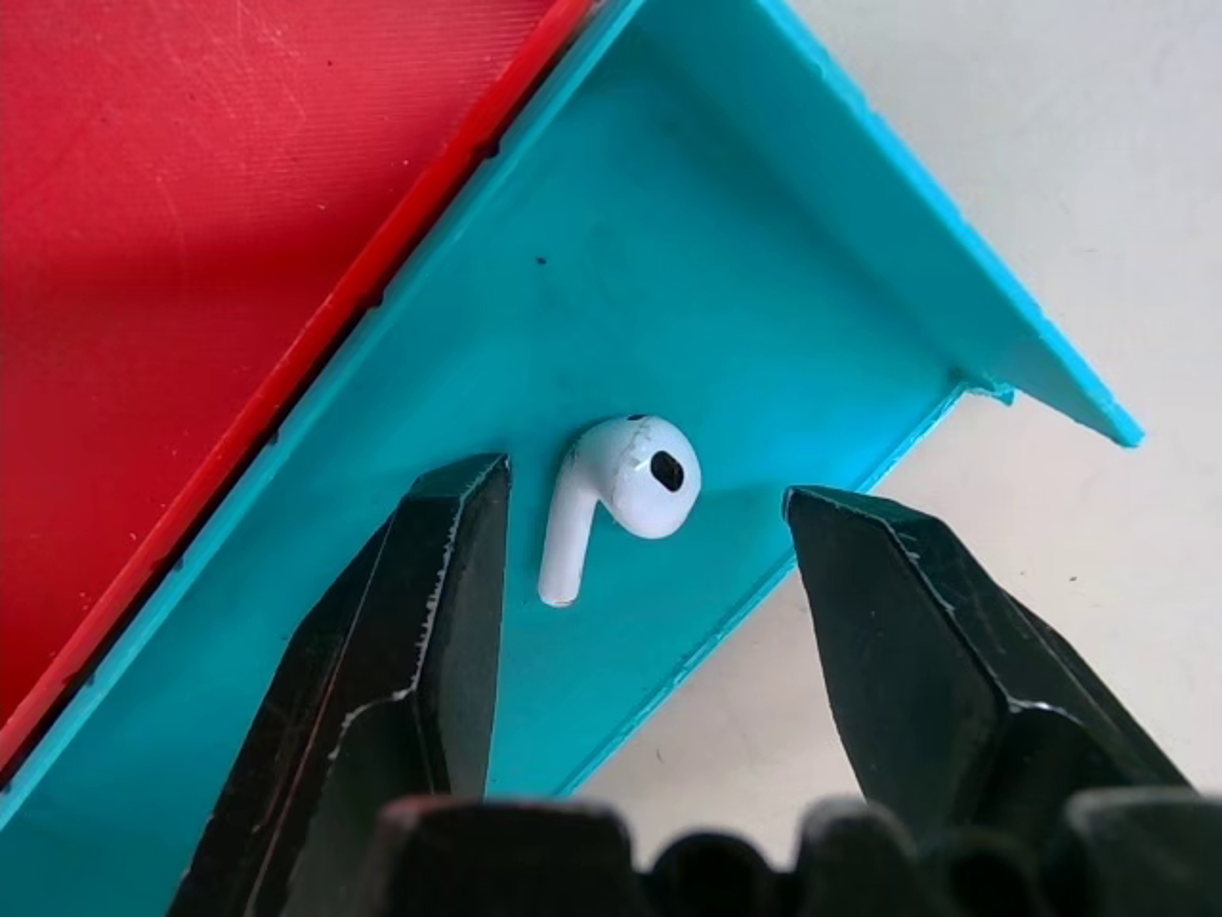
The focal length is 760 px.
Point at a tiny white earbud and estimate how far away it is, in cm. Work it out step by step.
Pixel: (634, 463)
Endpoints: (546, 539), (688, 441)
Size in pixels = sqrt((688 - 546)^2 + (539 - 441)^2) = 173 px
Physical size ≈ 2.3 cm
Depth = focal length * physical size / size in pixels = 760 * 2.3 / 173 = 10.1 cm
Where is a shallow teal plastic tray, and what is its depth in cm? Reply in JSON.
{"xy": [697, 239], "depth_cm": 9.8}
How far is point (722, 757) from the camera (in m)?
0.122
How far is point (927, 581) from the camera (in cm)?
7.3
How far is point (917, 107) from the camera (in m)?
0.097
